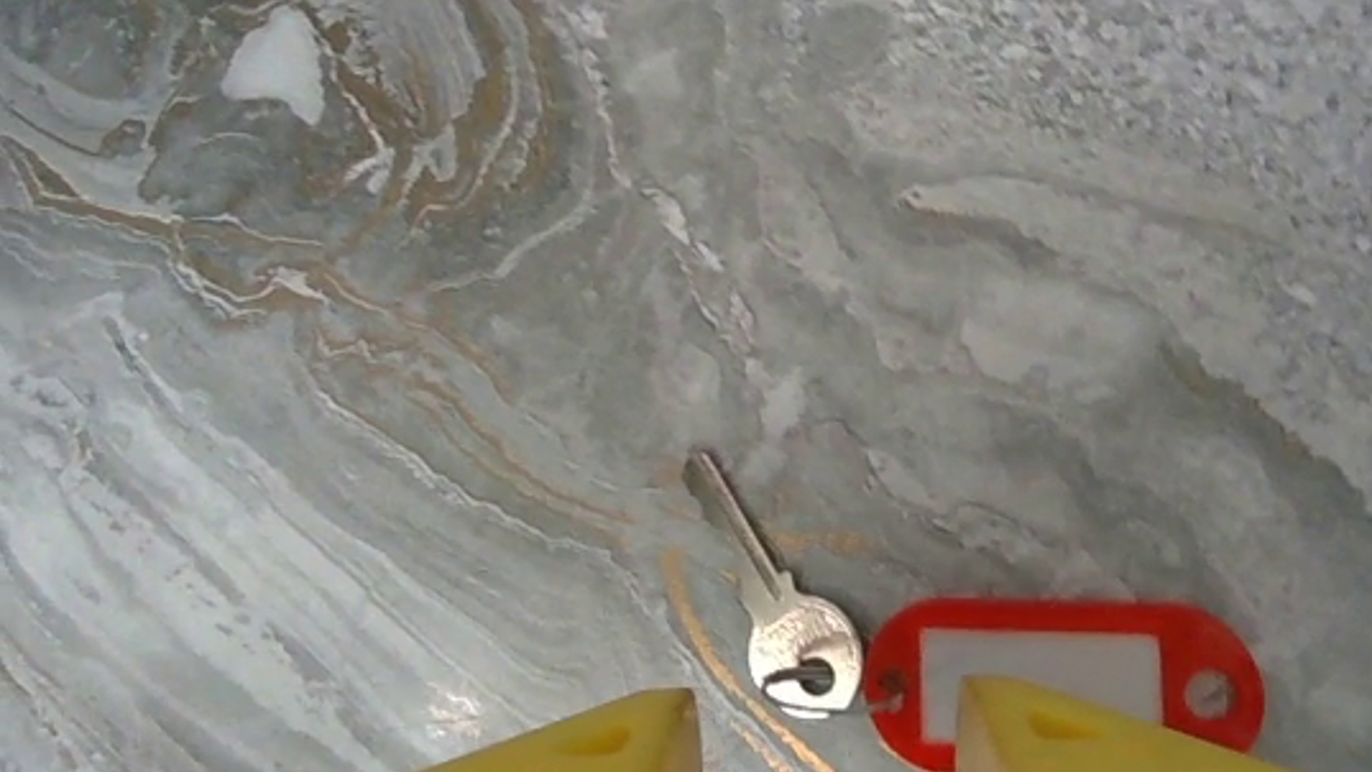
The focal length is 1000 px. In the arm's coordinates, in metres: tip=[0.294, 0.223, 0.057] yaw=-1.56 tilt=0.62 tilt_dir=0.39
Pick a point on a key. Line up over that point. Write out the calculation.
Key: pixel (800, 635)
Going straight down, the gripper lands at: (905, 660)
Error right in the image: about -0.015 m
Error up in the image: about 0.003 m
Image right, in the arm's axes = (cos(yaw), sin(yaw)) = (cos(-1.56), sin(-1.56)) = (0.011, -1.000)
Image up, in the arm's axes = (-sin(yaw), cos(yaw)) = (1.000, 0.011)
Move = error right * image right + error up * image up = -0.015 * (0.011, -1.000) + 0.003 * (1.000, 0.011) = (0.003, 0.015) m
New position = tip + move = (0.294, 0.223) + (0.003, 0.015) = (0.297, 0.238) m
Distance to move = sqrt(0.003^2 + 0.015^2) = 0.015 m
Already lined up (within 0.02 m)? 0.015 < 0.02, so yes
